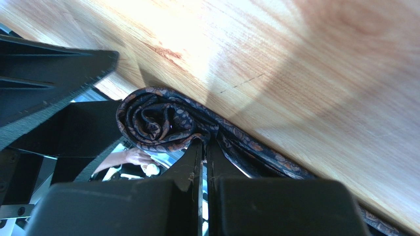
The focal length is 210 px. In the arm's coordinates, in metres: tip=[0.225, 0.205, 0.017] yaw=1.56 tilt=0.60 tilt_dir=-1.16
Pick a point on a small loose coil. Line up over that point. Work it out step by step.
Small loose coil: at (155, 120)
Going straight down, the gripper lands at: (214, 129)
Error right in the image ~ -0.031 m
Error up in the image ~ 0.020 m
Image right, in the arm's axes = (cos(yaw), sin(yaw)) = (cos(1.56), sin(1.56)) = (0.011, 1.000)
Image up, in the arm's axes = (-sin(yaw), cos(yaw)) = (-1.000, 0.011)
Move = error right * image right + error up * image up = -0.031 * (0.011, 1.000) + 0.020 * (-1.000, 0.011) = (-0.020, -0.031) m
Target = tip + move = (0.225, 0.205) + (-0.020, -0.031) = (0.205, 0.174) m
Length of the move = sqrt((-0.020)**2 + (-0.031)**2) = 0.037 m
Lined up to begin with (within 0.02 m)? 0.037 >= 0.02, so no
